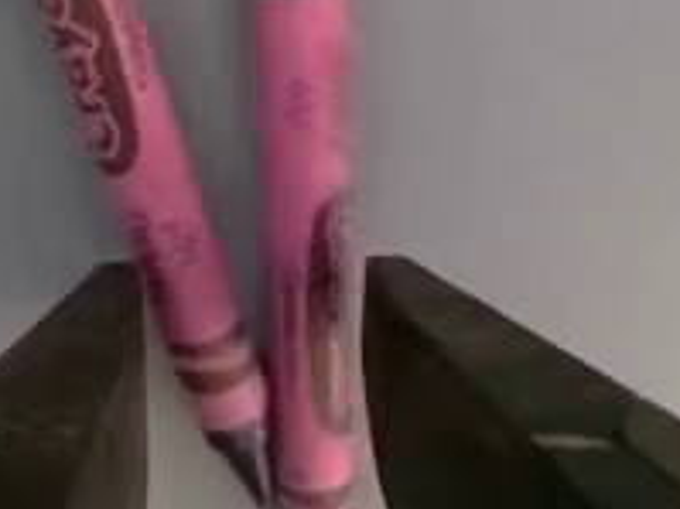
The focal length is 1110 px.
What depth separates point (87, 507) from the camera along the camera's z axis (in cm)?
6.6

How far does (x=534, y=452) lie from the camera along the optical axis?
0.243 feet

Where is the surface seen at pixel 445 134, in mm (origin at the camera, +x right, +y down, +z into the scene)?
(10, -13, 119)

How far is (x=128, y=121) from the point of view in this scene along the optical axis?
0.10 meters

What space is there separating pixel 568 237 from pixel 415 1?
0.03m

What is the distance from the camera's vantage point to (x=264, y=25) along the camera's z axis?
0.341 ft

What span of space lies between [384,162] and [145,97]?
0.094ft

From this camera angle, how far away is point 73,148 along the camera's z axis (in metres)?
0.10

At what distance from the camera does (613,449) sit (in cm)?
7.4

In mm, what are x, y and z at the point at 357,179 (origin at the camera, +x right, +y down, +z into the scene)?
(1, -8, 117)

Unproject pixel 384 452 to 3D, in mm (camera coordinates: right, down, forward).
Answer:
(3, 17, 102)

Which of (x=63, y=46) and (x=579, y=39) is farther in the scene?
(x=579, y=39)

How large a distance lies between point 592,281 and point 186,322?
0.05 metres

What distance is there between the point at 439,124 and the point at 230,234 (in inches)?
0.96

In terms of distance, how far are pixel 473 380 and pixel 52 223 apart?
0.05 meters

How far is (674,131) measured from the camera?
0.13 metres

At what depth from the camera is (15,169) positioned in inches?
4.07

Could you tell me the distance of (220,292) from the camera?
0.367 ft

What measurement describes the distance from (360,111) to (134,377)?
0.134 feet
